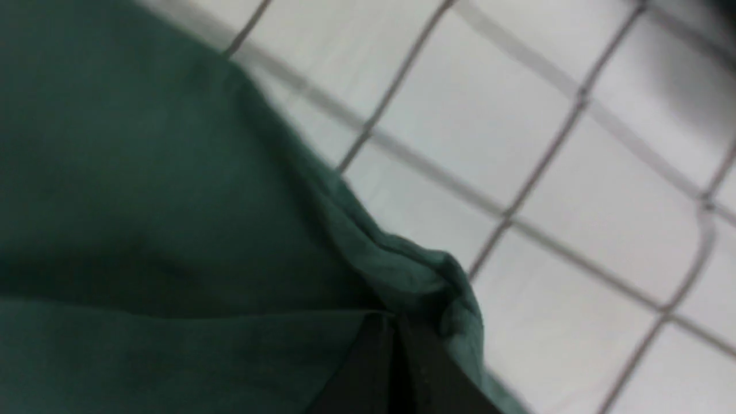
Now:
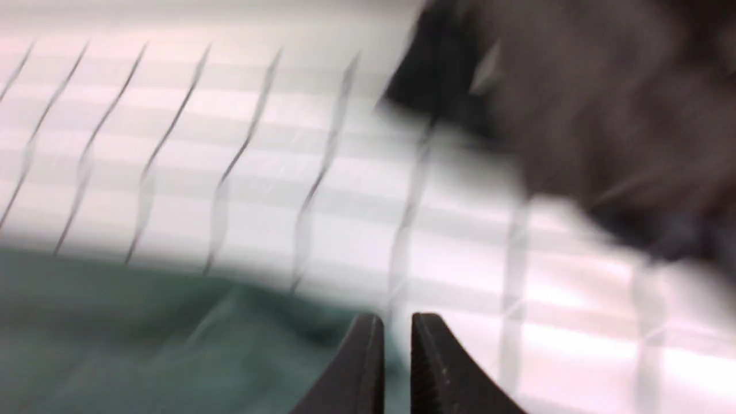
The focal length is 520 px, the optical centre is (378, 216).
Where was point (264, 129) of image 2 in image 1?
out of view
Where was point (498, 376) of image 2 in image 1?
[620, 368]
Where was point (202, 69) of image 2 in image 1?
out of view
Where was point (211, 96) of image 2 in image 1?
out of view
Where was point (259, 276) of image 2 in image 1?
[277, 102]
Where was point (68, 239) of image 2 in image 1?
out of view
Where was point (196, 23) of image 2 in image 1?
out of view
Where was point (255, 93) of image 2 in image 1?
out of view
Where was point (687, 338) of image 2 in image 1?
out of view
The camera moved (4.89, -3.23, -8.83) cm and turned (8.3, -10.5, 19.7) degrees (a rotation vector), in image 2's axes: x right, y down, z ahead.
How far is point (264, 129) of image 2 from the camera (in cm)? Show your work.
Same point in image 1: out of view, so can't triangulate
Estimated depth ~ 28.0 cm
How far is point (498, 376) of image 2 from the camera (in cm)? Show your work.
Same point in image 1: (620, 368)
Lens distortion: small
With the camera's turn undone = (620, 368) rotated by (-8.3, 10.5, -19.7) degrees = (822, 351)
Disparity in x = 822 - 498 = 324 px
Pixels from centre = 822 - 378 = 444 px
Depth = (focal length * move right - pixels from centre * move ahead) / disparity = (520 * 4.89 - 444 * (-8.83)) / 324 = (2542.8 - (-3920.52)) / 324 = 6463.32 / 324 = 19.9 cm
